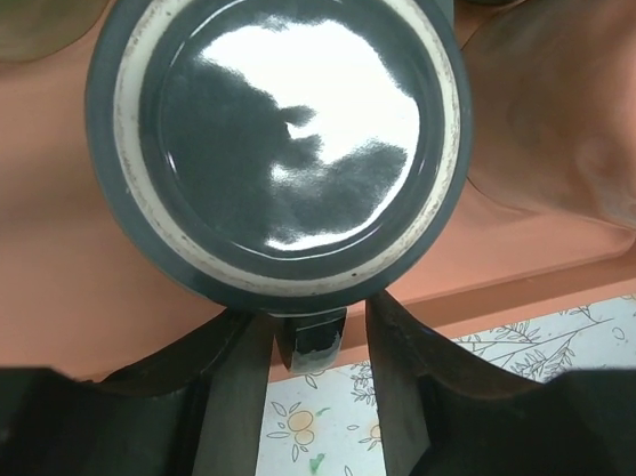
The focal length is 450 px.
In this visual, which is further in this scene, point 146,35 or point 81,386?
point 146,35

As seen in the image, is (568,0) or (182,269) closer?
(182,269)

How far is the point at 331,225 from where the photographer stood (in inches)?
3.76

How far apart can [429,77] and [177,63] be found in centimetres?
5.1

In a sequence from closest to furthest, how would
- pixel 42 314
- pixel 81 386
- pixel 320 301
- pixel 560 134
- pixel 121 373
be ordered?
pixel 81 386 < pixel 121 373 < pixel 320 301 < pixel 560 134 < pixel 42 314

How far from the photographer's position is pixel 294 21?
0.087 m

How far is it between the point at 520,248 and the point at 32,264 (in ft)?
0.677

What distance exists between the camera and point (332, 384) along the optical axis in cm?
22.2

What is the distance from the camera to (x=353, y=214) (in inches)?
3.78

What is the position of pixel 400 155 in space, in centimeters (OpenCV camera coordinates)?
(1.8, -1.8, 9.6)

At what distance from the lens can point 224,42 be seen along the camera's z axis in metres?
0.085

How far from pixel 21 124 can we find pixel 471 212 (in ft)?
0.594

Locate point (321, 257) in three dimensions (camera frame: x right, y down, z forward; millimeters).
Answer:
(1, 4, 96)

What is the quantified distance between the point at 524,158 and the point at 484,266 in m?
0.072

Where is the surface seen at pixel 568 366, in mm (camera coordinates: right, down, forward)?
(142, 73, 250)

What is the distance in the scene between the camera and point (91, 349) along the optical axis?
0.586ft

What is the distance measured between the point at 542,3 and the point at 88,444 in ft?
0.539

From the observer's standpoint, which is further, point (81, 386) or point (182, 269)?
point (182, 269)

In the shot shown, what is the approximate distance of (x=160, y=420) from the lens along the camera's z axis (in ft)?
0.162

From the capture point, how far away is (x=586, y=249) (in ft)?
0.707

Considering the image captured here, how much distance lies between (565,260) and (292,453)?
16.6 cm

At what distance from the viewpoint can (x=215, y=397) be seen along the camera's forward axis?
7.2 centimetres

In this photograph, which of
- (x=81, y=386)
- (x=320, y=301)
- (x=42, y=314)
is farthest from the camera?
(x=42, y=314)
